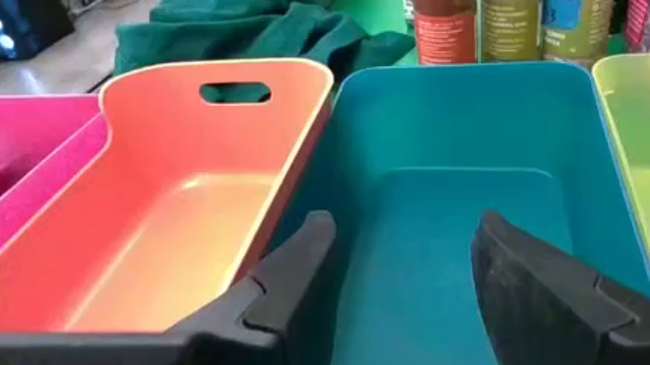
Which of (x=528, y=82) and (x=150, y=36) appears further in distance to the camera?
(x=150, y=36)

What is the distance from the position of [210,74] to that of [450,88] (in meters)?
0.138

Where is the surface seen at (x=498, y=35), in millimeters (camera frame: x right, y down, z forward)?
(124, -105, 334)

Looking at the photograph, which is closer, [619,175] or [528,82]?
[619,175]

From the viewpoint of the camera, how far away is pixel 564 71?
0.241 m

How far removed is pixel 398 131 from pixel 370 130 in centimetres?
1.8

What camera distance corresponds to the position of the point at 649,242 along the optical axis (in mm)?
153

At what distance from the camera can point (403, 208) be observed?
0.905 ft

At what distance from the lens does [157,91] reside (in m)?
0.297

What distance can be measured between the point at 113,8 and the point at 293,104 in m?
3.025

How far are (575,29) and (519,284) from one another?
0.303 m

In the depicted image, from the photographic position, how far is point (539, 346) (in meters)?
0.073

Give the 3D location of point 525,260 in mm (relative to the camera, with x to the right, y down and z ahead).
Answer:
(32, 12, 77)

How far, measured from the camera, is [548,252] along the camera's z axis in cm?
8.0

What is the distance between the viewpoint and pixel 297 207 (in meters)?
0.209

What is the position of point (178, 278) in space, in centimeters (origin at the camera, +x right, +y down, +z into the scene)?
(-7.8, 5.1, 27.3)

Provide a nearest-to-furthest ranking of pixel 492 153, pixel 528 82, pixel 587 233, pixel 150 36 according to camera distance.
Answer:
pixel 587 233
pixel 528 82
pixel 492 153
pixel 150 36

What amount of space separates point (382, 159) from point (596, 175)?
0.124m

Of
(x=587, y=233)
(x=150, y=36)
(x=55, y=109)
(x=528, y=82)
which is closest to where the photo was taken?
(x=587, y=233)

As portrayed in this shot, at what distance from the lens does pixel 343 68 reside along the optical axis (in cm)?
39.2

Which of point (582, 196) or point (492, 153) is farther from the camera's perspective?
point (492, 153)

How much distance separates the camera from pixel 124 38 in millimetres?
413

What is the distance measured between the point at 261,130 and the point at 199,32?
0.153 meters
